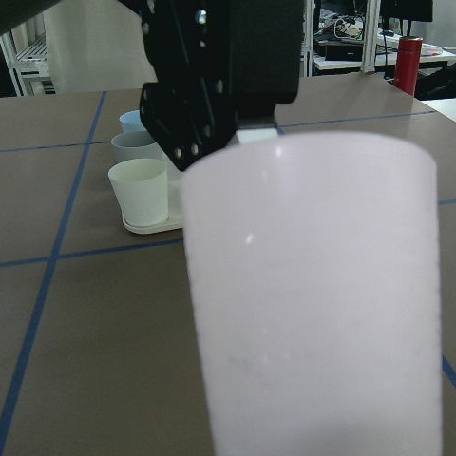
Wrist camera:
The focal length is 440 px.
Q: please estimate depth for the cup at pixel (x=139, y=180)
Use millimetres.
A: approximately 623mm
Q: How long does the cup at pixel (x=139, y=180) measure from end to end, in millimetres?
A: approximately 95mm
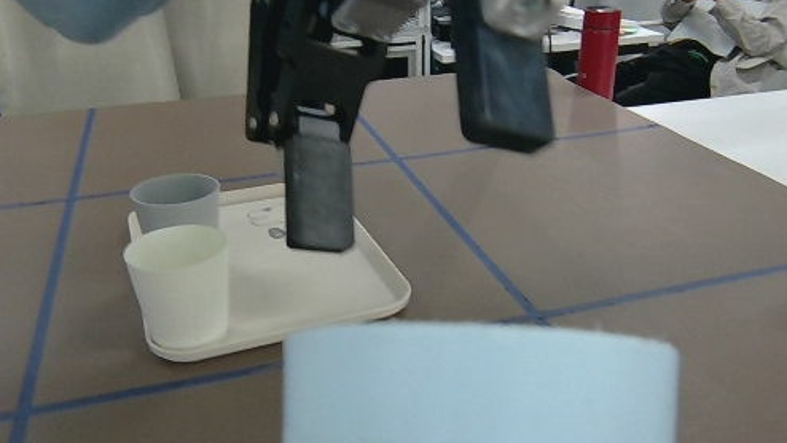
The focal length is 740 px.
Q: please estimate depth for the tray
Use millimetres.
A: approximately 661mm
